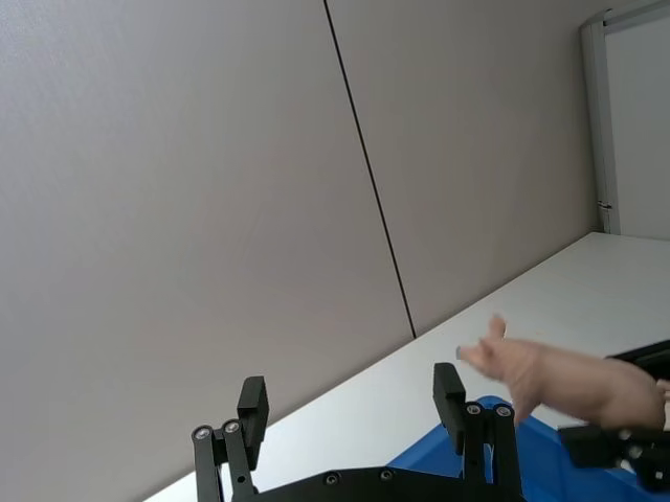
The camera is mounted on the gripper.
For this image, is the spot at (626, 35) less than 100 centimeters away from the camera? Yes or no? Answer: yes
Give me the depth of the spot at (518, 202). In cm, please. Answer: 67.2 centimeters
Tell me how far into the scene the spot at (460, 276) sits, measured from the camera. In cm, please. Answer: 63.9 centimeters
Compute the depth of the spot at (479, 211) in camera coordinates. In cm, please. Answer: 63.7 centimeters
